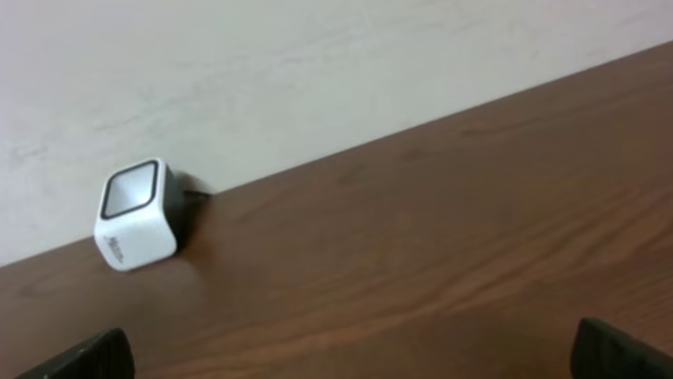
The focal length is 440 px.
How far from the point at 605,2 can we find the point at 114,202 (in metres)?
0.630

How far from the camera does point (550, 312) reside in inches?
10.84

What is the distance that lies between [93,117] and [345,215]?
35.5cm

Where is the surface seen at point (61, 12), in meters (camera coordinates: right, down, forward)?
(-0.312, -0.200, 0.504)

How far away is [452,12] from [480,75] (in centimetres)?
8.7

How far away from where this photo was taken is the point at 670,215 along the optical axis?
0.310 meters

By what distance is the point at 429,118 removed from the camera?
0.578 meters

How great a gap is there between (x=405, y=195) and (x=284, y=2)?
10.35 inches

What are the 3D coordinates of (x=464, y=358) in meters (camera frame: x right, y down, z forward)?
(0.081, 0.106, 0.269)

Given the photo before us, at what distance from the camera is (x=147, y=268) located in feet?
1.656

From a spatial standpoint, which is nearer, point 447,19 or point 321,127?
point 447,19

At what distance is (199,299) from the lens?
0.419m

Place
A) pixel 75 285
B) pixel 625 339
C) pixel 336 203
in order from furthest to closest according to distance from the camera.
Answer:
1. pixel 75 285
2. pixel 336 203
3. pixel 625 339

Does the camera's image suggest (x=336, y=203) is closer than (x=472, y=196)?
No

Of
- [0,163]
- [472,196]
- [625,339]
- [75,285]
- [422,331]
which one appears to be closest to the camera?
[625,339]

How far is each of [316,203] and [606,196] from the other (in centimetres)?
28.7

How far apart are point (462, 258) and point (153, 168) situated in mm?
385

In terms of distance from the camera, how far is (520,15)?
524 mm

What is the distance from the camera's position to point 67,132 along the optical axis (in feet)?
1.858

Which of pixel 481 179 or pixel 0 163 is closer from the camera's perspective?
pixel 481 179

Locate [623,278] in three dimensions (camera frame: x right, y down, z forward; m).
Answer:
(0.188, 0.059, 0.278)

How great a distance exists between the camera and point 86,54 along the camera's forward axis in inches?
20.66

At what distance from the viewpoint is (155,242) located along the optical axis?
493 millimetres
